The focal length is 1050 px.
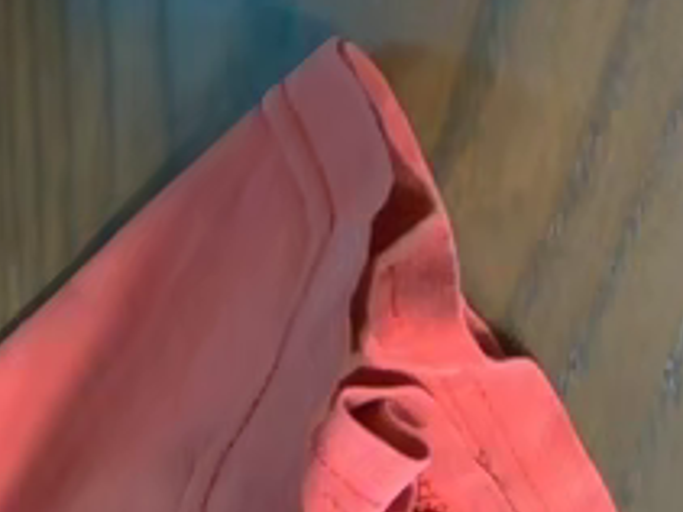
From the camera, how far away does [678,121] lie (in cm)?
17.8

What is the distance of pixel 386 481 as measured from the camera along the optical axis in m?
0.202

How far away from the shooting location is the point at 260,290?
0.202 metres

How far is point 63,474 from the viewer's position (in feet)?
0.763

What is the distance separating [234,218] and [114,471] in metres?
0.063

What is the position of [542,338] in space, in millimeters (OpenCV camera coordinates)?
(37, 15, 195)

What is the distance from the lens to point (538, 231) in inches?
7.50

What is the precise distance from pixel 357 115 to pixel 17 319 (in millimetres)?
96

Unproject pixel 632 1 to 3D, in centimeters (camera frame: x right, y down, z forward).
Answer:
(4.8, -4.2, 17.6)

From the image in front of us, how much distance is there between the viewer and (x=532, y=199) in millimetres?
190

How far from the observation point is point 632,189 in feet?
0.601

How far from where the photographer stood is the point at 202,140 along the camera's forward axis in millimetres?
209

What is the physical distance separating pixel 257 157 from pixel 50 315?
0.062 metres

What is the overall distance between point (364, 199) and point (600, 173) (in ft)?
0.139

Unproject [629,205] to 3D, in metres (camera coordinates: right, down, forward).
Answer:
(0.050, -0.009, 0.184)

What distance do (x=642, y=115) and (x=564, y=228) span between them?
0.024 m

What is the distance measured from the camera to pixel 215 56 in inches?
8.01

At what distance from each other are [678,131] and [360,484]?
0.287 ft
